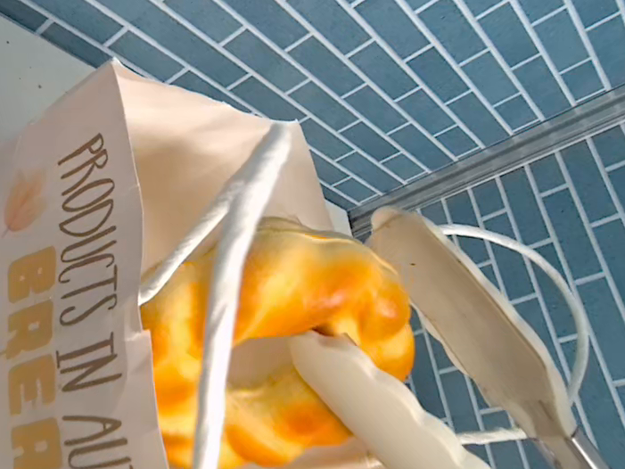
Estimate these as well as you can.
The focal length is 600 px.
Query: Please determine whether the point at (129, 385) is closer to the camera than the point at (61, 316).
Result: Yes
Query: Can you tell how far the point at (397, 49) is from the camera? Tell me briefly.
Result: The camera is 28.6 in from the point at (397, 49).
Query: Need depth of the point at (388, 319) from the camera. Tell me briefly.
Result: 6.9 in, roughly.
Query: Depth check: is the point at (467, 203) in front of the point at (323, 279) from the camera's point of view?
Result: No
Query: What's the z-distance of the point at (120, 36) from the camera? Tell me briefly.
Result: Close to 23.2 in.
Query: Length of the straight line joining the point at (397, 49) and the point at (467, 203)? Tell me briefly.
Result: My estimate is 13.6 in.
